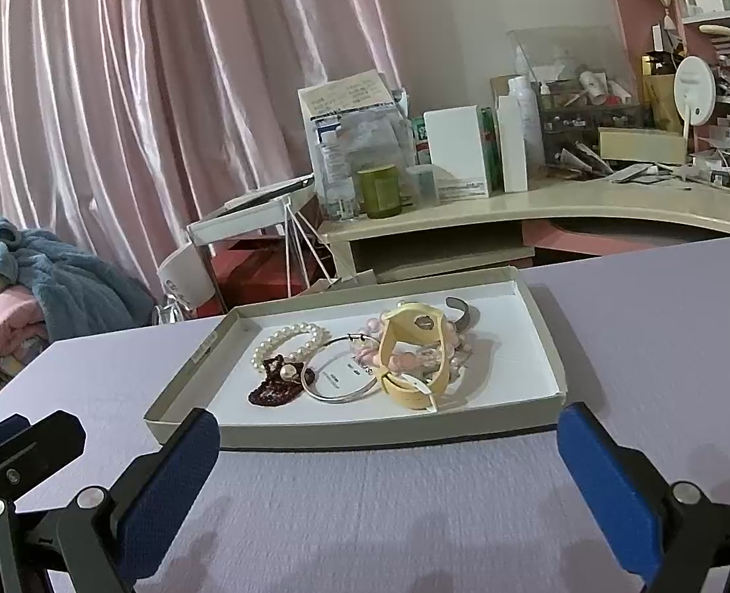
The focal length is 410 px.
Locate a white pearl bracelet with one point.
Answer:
(283,337)

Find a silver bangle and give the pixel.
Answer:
[341, 382]

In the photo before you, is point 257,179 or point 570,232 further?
point 257,179

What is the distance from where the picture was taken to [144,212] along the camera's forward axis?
1071 mm

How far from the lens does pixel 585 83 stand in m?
0.84

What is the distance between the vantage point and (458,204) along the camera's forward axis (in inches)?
30.25

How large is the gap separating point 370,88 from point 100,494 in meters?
0.92

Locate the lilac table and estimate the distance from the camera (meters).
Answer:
[721, 339], 0.223 meters

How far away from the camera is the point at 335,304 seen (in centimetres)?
41.1

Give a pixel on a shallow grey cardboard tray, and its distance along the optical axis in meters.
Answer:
(364, 432), 0.229 meters

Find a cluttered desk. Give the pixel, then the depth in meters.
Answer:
(588, 201), 0.632 meters

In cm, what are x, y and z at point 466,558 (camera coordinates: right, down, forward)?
(4.5, 12.3, 15.7)

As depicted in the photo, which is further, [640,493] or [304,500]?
[304,500]

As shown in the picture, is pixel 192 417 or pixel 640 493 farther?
pixel 192 417

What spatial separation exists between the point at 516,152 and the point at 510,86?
29.5cm

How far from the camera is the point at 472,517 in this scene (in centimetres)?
17.8

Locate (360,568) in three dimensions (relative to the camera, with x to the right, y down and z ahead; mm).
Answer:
(-4, 131, 165)

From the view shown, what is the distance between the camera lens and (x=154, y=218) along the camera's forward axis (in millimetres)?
1092

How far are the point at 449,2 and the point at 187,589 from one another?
122.8 centimetres

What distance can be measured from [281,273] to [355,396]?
55.4 centimetres

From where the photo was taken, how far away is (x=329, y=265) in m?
0.78

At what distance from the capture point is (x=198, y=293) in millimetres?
729

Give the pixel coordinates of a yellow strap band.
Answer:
(410, 359)
